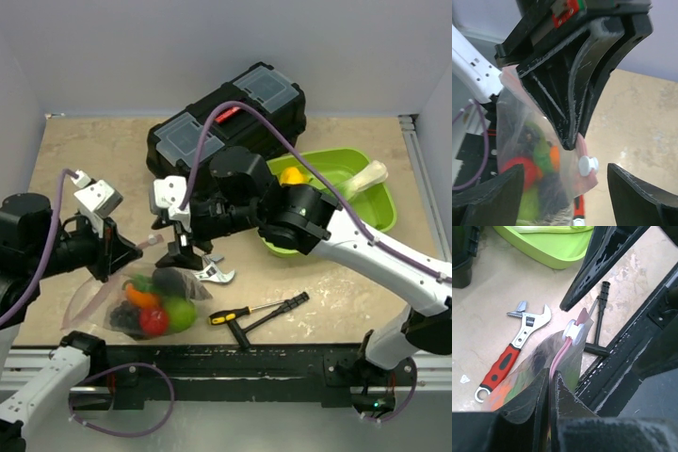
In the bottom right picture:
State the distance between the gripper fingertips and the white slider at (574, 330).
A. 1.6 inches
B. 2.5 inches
A
